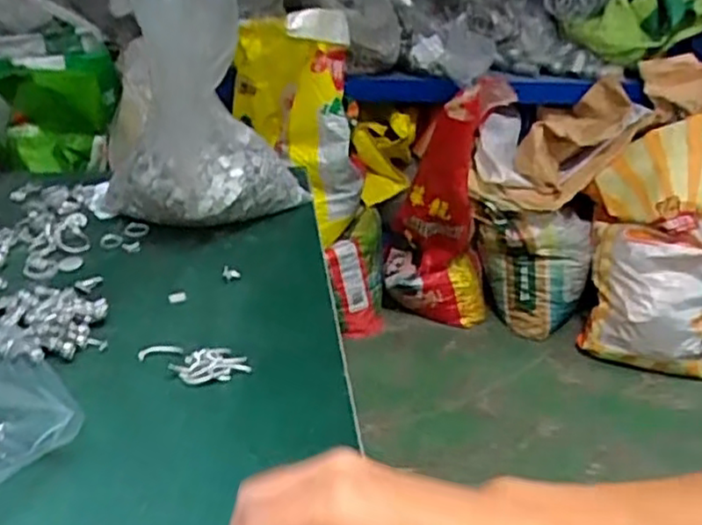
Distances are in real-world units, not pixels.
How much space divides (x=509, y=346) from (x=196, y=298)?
1393mm

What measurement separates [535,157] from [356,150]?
45.9 centimetres

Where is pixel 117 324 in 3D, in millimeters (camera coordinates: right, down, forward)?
(-171, 45, 503)

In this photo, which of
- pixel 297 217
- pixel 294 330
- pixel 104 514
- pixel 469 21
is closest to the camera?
pixel 104 514

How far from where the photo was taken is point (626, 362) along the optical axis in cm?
174.6

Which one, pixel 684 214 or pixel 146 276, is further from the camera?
pixel 684 214

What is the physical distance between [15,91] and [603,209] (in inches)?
55.02

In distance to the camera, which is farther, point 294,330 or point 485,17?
point 485,17

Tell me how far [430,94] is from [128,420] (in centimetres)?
154.9

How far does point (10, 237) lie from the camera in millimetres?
596

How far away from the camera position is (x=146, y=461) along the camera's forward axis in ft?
1.321

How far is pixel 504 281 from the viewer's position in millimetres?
1863

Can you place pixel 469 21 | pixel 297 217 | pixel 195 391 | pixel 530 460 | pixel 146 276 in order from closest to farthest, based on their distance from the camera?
pixel 195 391 < pixel 146 276 < pixel 297 217 < pixel 530 460 < pixel 469 21

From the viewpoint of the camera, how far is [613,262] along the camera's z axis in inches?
68.42

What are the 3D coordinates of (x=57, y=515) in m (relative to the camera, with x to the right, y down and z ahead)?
(-0.154, 0.133, 0.362)

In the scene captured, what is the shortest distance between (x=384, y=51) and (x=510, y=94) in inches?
13.73

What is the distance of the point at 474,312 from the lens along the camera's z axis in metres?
1.841

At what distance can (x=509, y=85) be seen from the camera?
5.823 ft

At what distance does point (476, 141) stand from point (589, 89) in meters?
0.367

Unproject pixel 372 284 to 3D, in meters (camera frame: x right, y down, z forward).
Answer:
(0.053, 0.054, 1.760)

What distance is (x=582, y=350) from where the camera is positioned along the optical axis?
1756 mm

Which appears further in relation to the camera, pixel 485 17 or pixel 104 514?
pixel 485 17

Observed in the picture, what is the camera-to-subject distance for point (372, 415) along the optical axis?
1535 mm
